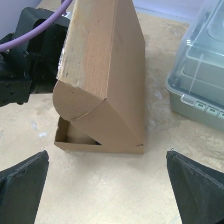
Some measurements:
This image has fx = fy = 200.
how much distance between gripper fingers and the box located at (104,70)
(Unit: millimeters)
119 millimeters

